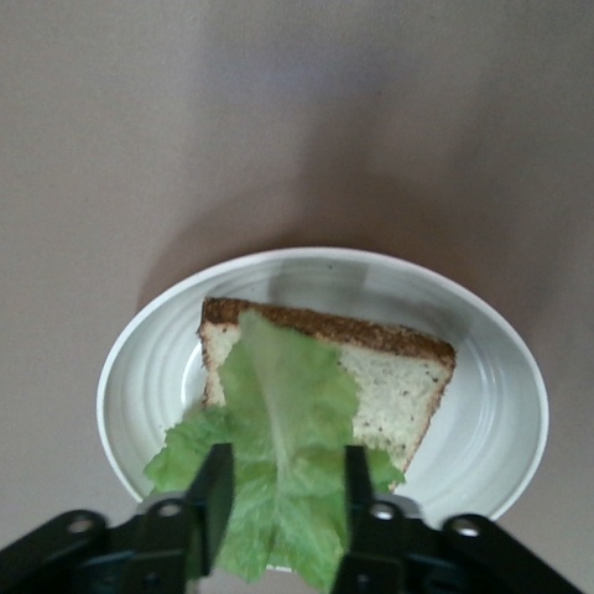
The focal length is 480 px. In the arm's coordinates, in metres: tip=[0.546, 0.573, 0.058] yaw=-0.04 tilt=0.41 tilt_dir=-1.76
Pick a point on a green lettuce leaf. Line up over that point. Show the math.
Green lettuce leaf: at (287, 413)
Where the gripper would land: (290, 473)
Error right in the image ≈ -0.001 m
Error up in the image ≈ 0.020 m
Image right, in the arm's axes = (cos(yaw), sin(yaw)) = (cos(-0.04), sin(-0.04)) = (0.999, -0.040)
Image up, in the arm's axes = (-sin(yaw), cos(yaw)) = (0.040, 0.999)
Move = error right * image right + error up * image up = -0.001 * (0.999, -0.040) + 0.020 * (0.040, 0.999) = (0.000, 0.020) m
Goal = tip + move = (0.546, 0.573) + (0.000, 0.020) = (0.546, 0.593) m
Length of the move = sqrt(0.000^2 + 0.020^2) = 0.02000 m
Lined up before the move (within 0.02 m)? 0.02000 >= 0.02, so no
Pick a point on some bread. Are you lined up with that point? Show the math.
Bread: at (400, 365)
Where the gripper would land: (290, 473)
Error right in the image ≈ 0.042 m
Error up in the image ≈ 0.009 m
Image right, in the arm's axes = (cos(yaw), sin(yaw)) = (cos(-0.04), sin(-0.04)) = (0.999, -0.040)
Image up, in the arm's axes = (-sin(yaw), cos(yaw)) = (0.040, 0.999)
Move = error right * image right + error up * image up = 0.042 * (0.999, -0.040) + 0.009 * (0.040, 0.999) = (0.042, 0.007) m
Goal = tip + move = (0.546, 0.573) + (0.042, 0.007) = (0.588, 0.580) m
Length of the move = sqrt(0.042^2 + 0.007^2) = 0.043 m
Lined up (within 0.02 m)? 0.043 >= 0.02, so no
